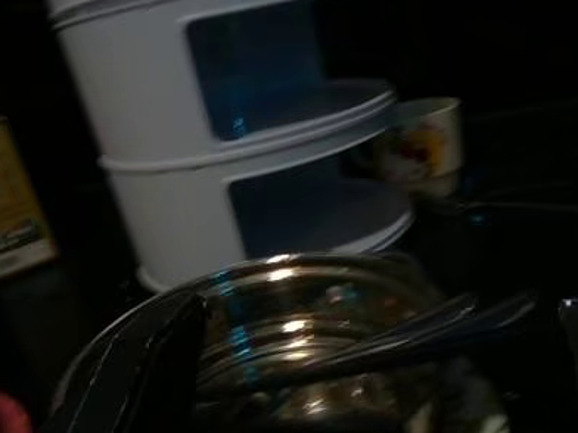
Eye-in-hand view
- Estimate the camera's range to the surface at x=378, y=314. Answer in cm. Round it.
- Along the camera's viewing axis, the surface at x=378, y=314 is 31 centimeters out.
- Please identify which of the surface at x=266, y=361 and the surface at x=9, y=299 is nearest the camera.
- Measured from the camera, the closer of the surface at x=266, y=361 and the surface at x=9, y=299 is the surface at x=266, y=361.
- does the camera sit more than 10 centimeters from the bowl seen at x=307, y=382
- yes
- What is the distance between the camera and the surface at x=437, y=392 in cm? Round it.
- Seen from the camera, the surface at x=437, y=392 lies at a depth of 27 centimeters.
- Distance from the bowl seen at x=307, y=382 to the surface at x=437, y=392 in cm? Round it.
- The real-world distance between the surface at x=437, y=392 and the bowl seen at x=307, y=382 is approximately 6 centimeters.
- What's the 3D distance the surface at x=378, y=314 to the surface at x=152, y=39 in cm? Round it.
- The Euclidean distance from the surface at x=378, y=314 to the surface at x=152, y=39 measures 22 centimeters.
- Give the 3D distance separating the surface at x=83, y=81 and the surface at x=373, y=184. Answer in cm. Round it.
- The actual distance between the surface at x=83, y=81 and the surface at x=373, y=184 is close to 27 centimeters.
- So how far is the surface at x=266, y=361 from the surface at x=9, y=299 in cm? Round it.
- The surface at x=9, y=299 lies at a distance from the surface at x=266, y=361 of about 35 centimeters.
